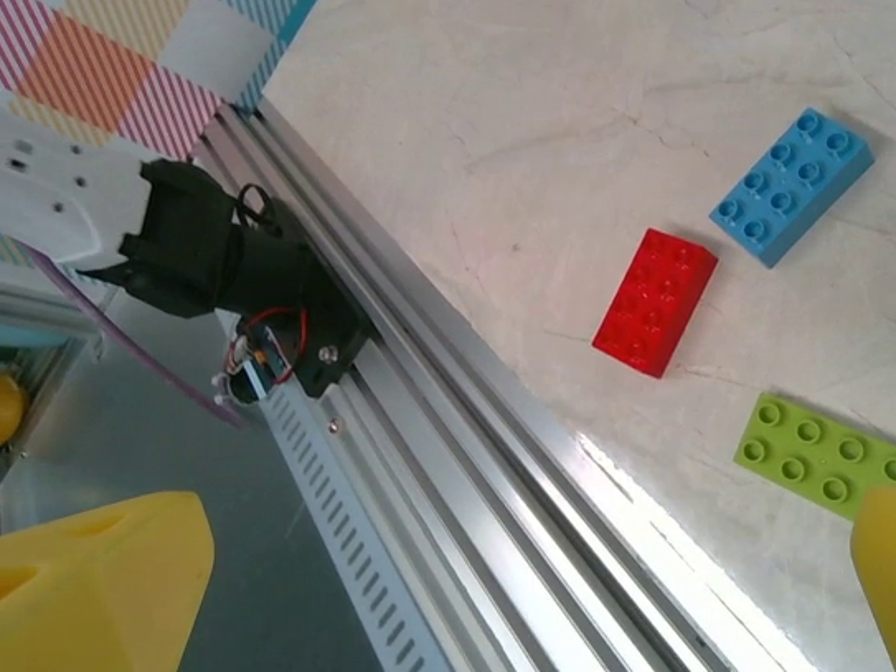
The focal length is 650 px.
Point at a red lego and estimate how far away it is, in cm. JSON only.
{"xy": [642, 329], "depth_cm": 29.9}
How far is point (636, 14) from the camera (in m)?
0.381
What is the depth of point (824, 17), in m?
0.308
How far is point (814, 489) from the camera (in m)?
0.245
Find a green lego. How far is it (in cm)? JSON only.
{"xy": [820, 458], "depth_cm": 24.7}
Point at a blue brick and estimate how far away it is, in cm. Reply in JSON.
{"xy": [817, 159], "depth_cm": 27.2}
